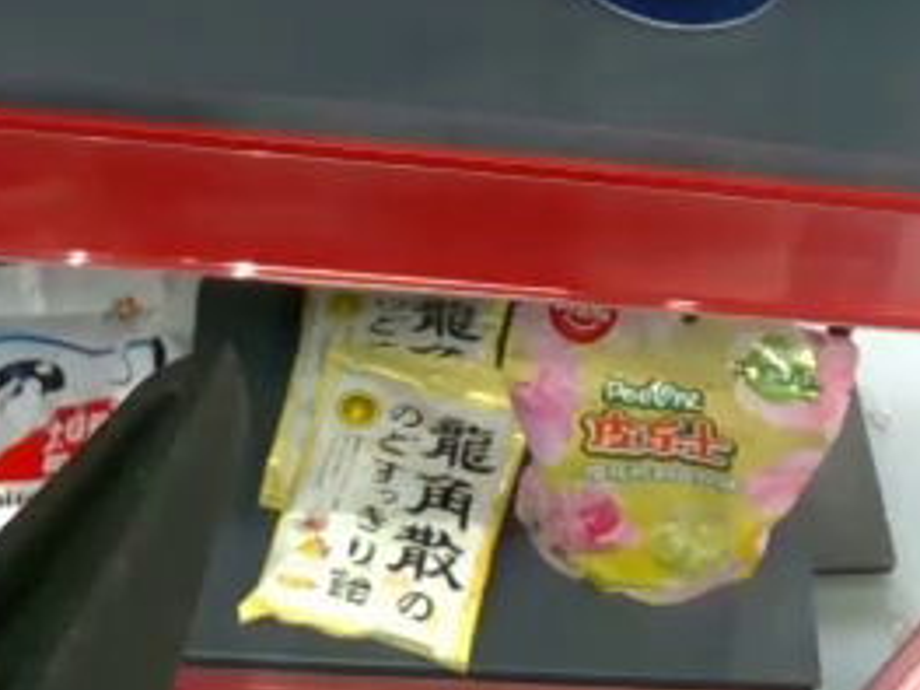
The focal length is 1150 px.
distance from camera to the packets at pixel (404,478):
67.7 cm
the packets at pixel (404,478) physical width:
12.0 cm
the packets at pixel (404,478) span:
17.1 cm
